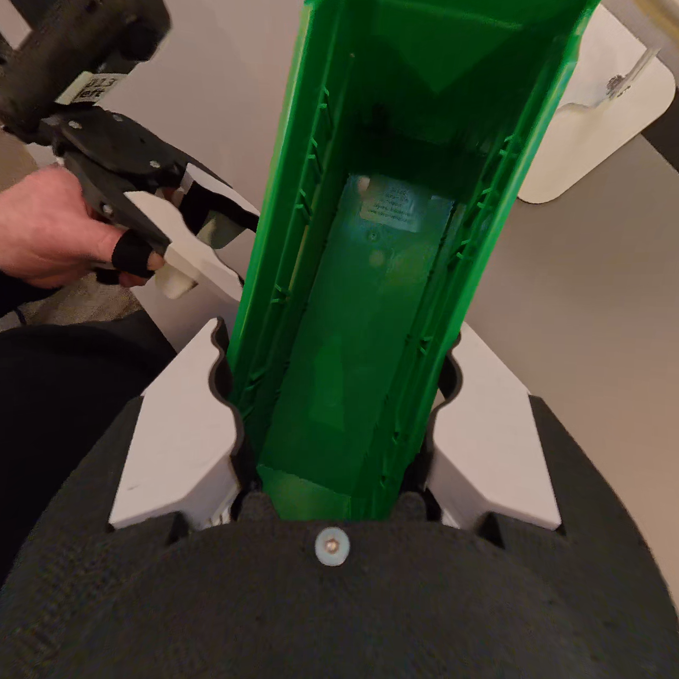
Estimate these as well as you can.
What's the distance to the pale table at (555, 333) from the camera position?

32.7 centimeters.

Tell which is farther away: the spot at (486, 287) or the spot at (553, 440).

The spot at (486, 287).

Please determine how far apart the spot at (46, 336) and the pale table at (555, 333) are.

55.5 centimeters.

